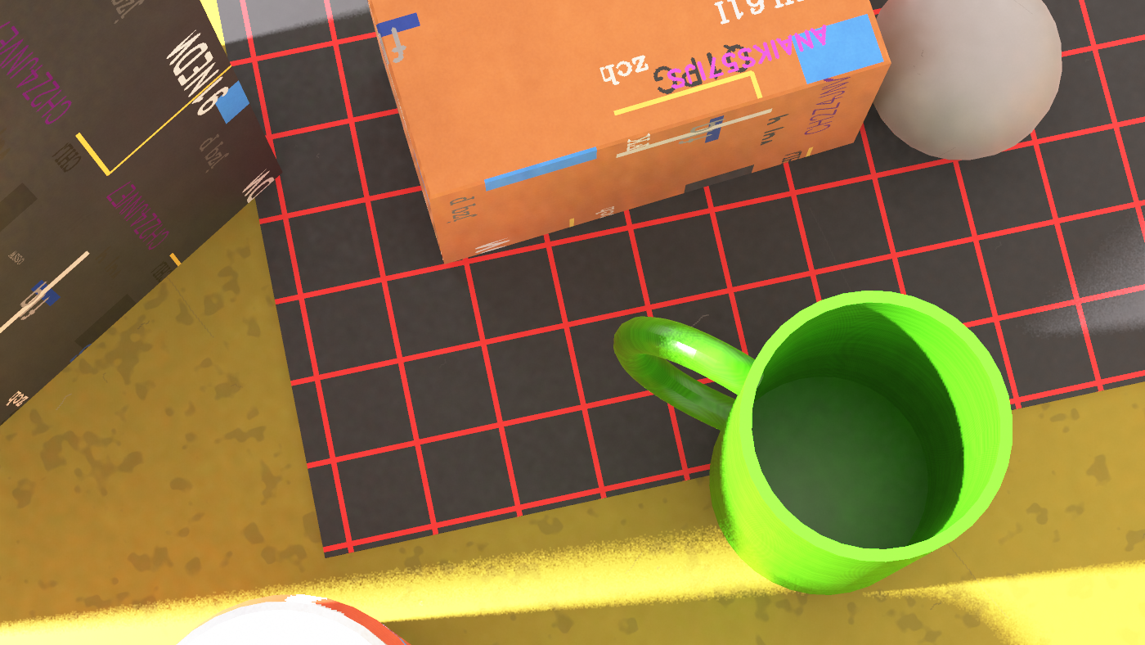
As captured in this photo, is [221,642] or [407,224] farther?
[407,224]

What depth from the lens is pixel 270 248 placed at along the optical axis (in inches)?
26.13

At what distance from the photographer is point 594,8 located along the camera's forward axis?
0.595 m

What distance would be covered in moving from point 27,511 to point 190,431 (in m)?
0.053

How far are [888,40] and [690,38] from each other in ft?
0.229

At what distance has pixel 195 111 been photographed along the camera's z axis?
57.1 centimetres

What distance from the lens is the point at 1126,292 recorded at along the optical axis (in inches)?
26.07

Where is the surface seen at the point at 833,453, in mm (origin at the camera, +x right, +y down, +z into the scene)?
(76, 38, 649)

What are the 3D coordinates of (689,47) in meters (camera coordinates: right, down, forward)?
(0.031, -0.073, 0.593)

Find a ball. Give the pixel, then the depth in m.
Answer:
(967, 74), 0.619 m

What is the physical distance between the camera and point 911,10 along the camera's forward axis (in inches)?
24.72

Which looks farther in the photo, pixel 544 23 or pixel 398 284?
pixel 398 284

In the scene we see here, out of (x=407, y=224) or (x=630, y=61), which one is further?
(x=407, y=224)

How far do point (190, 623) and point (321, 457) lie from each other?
61mm

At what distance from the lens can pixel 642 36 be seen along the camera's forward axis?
23.35 inches

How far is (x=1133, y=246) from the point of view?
665mm

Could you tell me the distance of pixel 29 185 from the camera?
1.721 ft

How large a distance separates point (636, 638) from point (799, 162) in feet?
0.494
